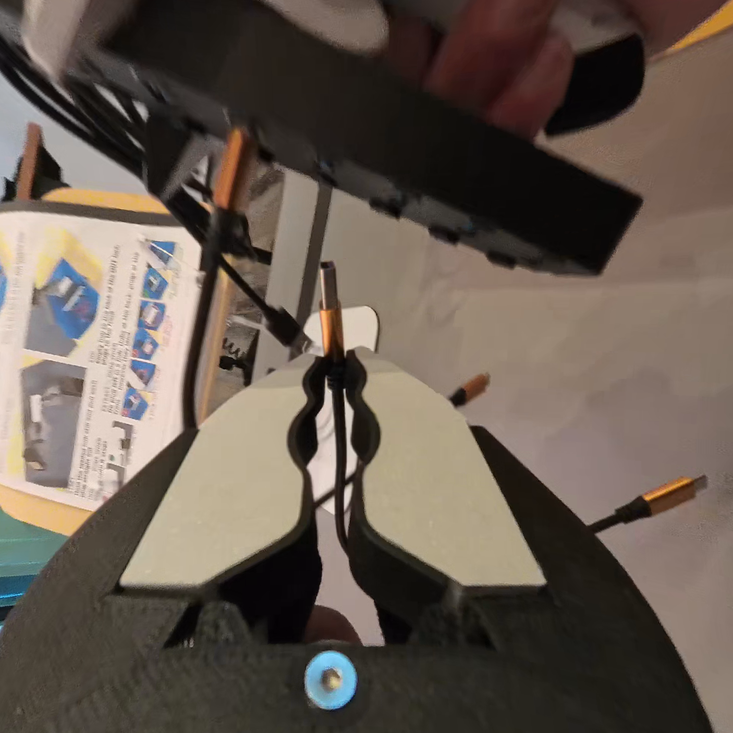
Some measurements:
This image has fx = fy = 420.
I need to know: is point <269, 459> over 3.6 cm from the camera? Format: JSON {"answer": true}
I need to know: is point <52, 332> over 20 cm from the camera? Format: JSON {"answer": true}
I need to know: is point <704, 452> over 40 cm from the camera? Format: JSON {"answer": false}
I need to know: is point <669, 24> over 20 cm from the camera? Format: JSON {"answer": false}
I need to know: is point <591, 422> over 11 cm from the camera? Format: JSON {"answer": true}
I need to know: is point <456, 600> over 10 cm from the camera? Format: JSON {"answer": false}
